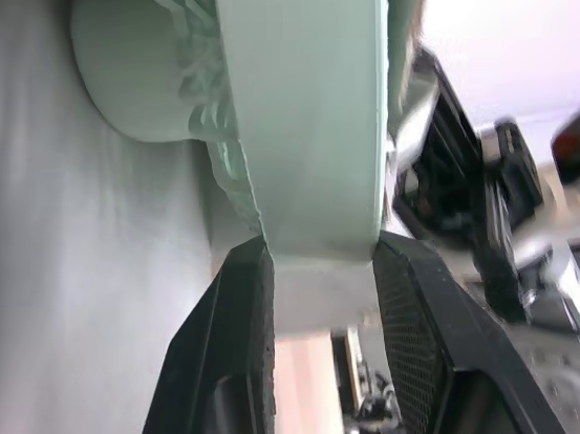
**Question:** The point at (293, 110) — depth? Use centimetres. No need to be exact.
**Answer:** 7 centimetres

**Question:** i need the depth for the point at (213, 299)
Use centimetres. No need to be exact.
**Answer:** 7 centimetres

**Question:** Given the point at (396, 338) and the point at (87, 328), return the one farther from the camera.
**Answer:** the point at (87, 328)

**Question:** Of the point at (98, 385) and the point at (241, 77), which has the smaller depth?
**Answer:** the point at (241, 77)

**Question:** Under 46 centimetres from the camera, the point at (429, 208)? Write 1 for yes and 0 for no.
**Answer:** 1

